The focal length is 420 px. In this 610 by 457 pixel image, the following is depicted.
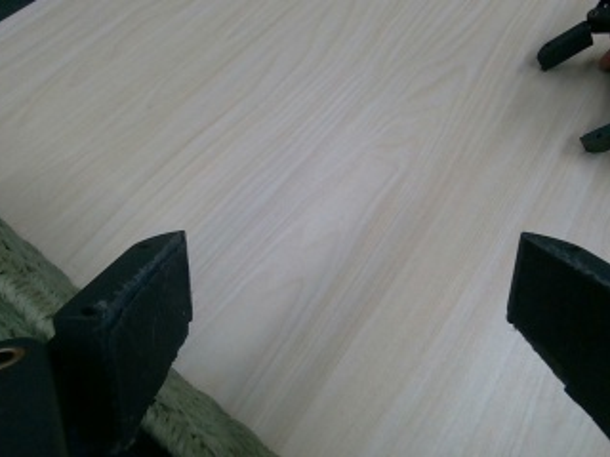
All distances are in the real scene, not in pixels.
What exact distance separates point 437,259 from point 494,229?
5.0 cm

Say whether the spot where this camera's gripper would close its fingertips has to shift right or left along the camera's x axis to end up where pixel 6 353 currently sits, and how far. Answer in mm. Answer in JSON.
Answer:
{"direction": "left", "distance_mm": 58}

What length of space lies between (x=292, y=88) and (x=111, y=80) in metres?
0.149

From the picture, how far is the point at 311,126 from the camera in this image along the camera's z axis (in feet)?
1.057

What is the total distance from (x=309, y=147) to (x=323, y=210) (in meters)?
0.055

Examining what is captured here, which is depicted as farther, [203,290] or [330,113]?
[330,113]

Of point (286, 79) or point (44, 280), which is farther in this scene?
point (286, 79)

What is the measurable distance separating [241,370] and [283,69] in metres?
0.244

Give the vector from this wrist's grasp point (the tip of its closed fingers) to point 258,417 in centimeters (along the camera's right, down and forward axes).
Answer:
(-3.8, 9.8, 11.7)

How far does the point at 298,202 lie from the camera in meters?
0.291

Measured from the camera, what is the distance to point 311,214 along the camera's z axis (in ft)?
0.942

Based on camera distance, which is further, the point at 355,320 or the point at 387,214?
the point at 387,214

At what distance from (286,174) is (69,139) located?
0.167 meters

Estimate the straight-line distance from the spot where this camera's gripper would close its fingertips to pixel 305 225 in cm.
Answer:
17.1

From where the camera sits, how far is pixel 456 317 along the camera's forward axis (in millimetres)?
256

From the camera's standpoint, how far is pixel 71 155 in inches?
12.15

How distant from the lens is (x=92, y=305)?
0.218 feet

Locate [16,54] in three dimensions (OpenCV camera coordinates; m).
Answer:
(-0.247, -0.149, 0.357)

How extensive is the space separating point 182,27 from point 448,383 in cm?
36.0

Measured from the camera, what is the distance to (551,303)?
0.083 m

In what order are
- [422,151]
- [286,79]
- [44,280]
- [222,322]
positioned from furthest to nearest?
[286,79], [422,151], [222,322], [44,280]

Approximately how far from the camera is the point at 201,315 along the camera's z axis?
0.838ft

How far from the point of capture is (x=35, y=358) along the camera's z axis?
0.062 metres

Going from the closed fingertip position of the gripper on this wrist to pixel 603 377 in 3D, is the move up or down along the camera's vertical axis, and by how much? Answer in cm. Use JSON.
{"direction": "down", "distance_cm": 1.9}

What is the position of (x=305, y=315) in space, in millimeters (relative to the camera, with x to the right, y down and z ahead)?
(1, 53, 256)

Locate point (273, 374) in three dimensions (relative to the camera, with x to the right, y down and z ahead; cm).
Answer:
(-1.8, 8.5, 24.0)

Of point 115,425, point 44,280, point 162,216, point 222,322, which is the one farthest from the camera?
point 162,216
